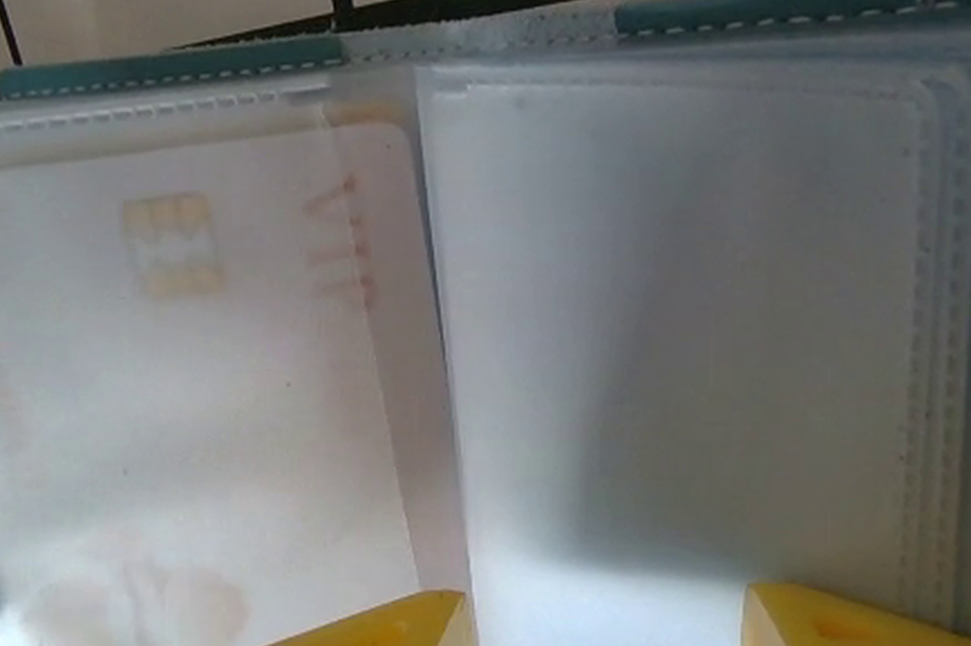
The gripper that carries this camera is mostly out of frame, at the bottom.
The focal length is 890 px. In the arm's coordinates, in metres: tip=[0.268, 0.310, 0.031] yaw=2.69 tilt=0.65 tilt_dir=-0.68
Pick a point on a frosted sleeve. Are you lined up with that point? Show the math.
Frosted sleeve: at (679, 410)
Where the gripper would land if lowered straight down: (623, 617)
Offset right in the picture: about 0.006 m
Offset up in the picture: about 0.026 m
Picture right, in the arm's axes = (cos(yaw), sin(yaw)) = (cos(2.69), sin(2.69)) = (-0.900, 0.436)
Picture up, in the arm's axes = (-sin(yaw), cos(yaw)) = (-0.436, -0.900)
Move = offset right * picture right + offset up * picture up = 0.006 * (-0.900, 0.436) + 0.026 * (-0.436, -0.900) = (-0.017, -0.021) m
Target = tip + move = (0.268, 0.310) + (-0.017, -0.021) = (0.251, 0.289) m
Distance to move = sqrt((-0.017)^2 + (-0.021)^2) = 0.027 m
Lined up (within 0.02 m)? 0.027 >= 0.02, so no
